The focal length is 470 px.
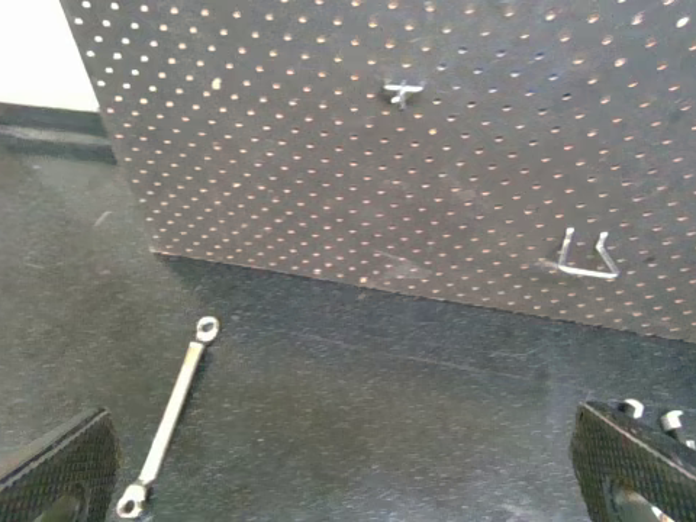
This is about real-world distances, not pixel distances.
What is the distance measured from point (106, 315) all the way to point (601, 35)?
51.7cm

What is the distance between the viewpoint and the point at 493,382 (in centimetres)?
45.3

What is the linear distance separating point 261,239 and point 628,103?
348 mm

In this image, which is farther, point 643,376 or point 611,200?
point 643,376

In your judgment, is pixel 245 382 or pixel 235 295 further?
pixel 235 295

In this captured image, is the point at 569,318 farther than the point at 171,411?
Yes

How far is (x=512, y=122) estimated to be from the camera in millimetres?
359

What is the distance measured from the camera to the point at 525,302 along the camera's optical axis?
483mm

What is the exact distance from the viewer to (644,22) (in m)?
0.295

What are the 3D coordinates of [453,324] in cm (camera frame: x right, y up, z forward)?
(10.9, -6.5, 49.1)

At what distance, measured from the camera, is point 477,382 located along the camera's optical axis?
1.487 ft

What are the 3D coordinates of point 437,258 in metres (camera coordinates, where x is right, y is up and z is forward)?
(0.088, 0.002, 0.468)

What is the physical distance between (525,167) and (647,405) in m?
0.252

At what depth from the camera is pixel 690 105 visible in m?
0.324

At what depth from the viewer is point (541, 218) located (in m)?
0.411

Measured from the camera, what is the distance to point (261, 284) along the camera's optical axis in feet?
1.727

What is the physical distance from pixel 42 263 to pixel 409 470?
1.581 ft

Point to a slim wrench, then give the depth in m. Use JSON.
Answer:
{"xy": [174, 418], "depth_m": 0.437}
